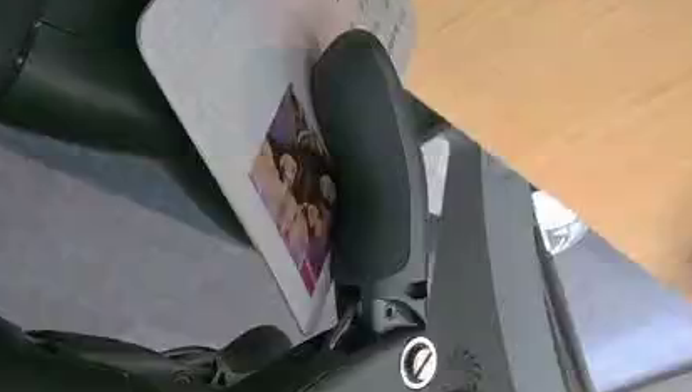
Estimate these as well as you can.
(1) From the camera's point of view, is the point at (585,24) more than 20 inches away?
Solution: No
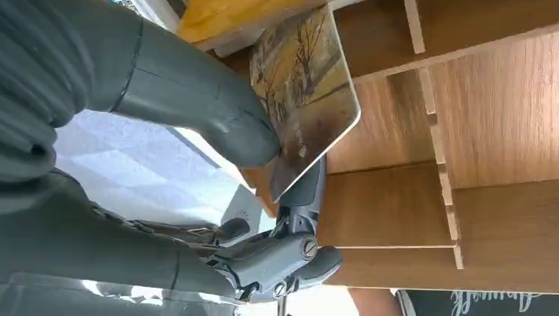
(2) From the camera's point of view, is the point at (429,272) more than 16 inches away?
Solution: No
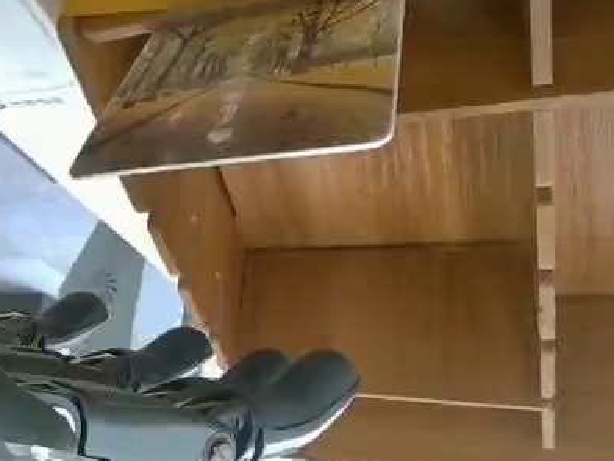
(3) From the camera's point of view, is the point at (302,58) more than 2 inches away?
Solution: Yes
